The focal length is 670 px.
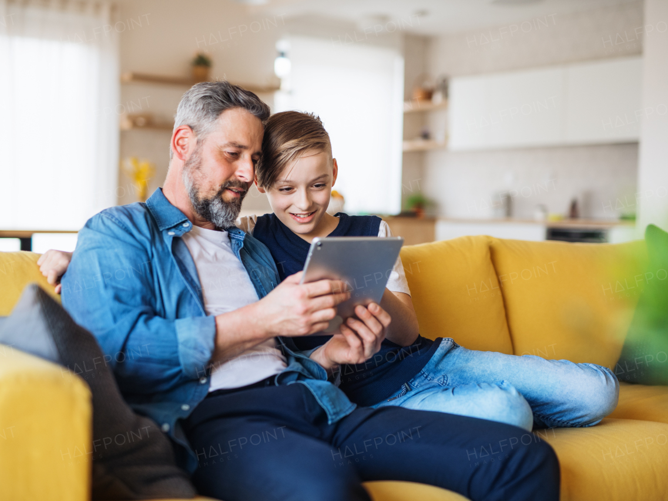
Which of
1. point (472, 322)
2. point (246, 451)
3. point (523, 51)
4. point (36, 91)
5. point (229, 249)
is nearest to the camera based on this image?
point (246, 451)

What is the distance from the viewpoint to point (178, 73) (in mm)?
5686

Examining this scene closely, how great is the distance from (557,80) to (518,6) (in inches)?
28.5

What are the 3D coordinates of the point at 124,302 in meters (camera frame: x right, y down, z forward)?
(-0.40, 0.10, 1.28)

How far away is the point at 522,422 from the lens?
56.2 inches

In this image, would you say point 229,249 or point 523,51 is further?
point 523,51

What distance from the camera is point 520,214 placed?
21.2ft

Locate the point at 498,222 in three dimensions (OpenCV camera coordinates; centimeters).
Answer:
(139, -24, 564)

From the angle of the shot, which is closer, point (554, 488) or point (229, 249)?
point (554, 488)

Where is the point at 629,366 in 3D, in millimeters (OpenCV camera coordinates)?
(1009, 395, 2284)

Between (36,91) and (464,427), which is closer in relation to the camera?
(464,427)

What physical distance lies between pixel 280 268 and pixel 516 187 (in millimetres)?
5170

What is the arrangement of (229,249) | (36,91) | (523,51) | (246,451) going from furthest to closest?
1. (523,51)
2. (36,91)
3. (229,249)
4. (246,451)

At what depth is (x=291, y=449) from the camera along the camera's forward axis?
1.18 meters

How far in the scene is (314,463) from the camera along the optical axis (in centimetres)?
114

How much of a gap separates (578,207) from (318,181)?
493cm

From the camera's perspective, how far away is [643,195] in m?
4.41

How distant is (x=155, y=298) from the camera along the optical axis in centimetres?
135

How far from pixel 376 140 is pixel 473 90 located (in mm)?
1144

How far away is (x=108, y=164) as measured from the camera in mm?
5380

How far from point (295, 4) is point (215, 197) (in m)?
4.59

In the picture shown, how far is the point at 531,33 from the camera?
246 inches

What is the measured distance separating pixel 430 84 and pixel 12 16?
408 centimetres
